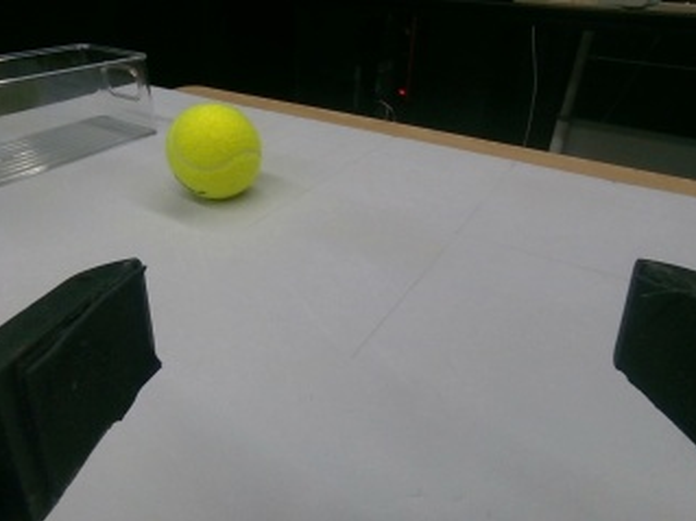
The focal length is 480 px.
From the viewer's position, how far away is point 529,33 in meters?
1.33

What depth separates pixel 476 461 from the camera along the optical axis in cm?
17.4

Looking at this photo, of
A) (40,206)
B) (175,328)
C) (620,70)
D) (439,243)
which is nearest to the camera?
(175,328)

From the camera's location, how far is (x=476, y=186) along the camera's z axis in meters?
0.38

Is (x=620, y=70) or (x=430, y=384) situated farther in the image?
(x=620, y=70)

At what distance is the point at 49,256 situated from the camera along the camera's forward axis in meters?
0.28

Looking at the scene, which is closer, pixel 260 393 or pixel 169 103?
pixel 260 393

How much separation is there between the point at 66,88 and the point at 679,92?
150.7 centimetres

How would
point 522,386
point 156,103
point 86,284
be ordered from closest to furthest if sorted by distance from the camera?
point 86,284 < point 522,386 < point 156,103

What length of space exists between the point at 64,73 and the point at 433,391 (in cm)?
37.1

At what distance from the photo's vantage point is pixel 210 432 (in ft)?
0.59

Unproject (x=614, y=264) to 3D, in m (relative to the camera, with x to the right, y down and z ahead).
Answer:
(0.161, 0.003, 0.288)

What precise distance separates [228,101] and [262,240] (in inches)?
13.52

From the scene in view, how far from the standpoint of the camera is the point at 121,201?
34.2cm

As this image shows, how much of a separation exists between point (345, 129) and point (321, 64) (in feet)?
3.31

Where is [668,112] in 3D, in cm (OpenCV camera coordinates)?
(90.6, -41.9, 134.0)

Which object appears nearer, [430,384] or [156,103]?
[430,384]

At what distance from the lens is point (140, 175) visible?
379 millimetres

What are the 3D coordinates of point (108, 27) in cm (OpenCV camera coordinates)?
(-49.1, -47.8, 95.8)

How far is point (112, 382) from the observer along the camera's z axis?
0.07 metres

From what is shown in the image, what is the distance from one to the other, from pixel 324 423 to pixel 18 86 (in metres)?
0.34

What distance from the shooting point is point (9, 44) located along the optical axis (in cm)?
84.2

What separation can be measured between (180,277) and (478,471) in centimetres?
18.3
